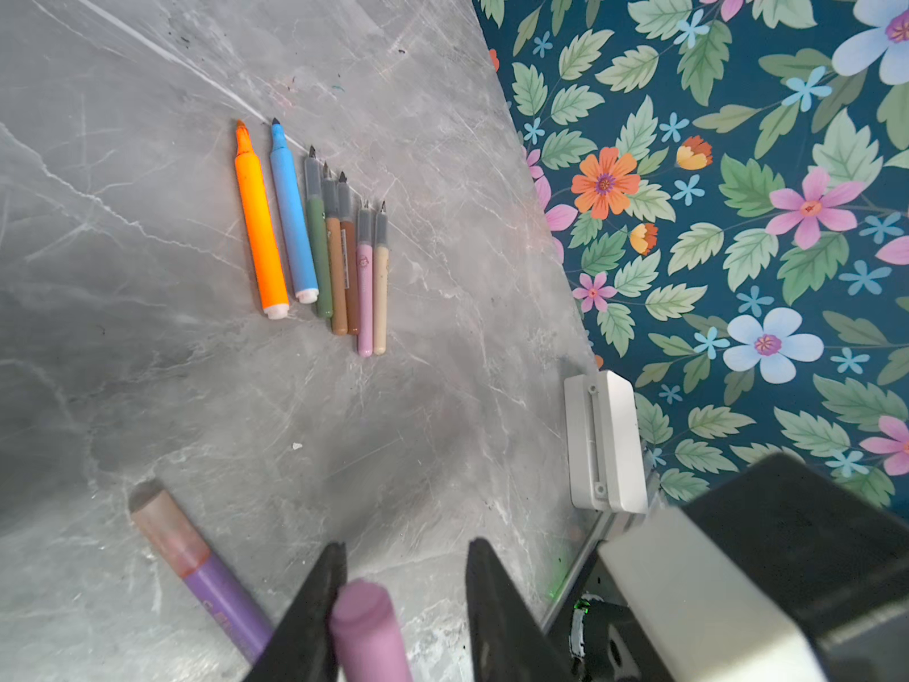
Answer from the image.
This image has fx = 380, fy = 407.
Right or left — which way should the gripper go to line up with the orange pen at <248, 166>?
left
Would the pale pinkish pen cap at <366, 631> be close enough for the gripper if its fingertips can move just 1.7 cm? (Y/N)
N
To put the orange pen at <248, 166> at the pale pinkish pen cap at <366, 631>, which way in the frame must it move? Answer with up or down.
down
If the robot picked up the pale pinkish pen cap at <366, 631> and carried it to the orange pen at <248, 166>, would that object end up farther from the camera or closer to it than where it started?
farther
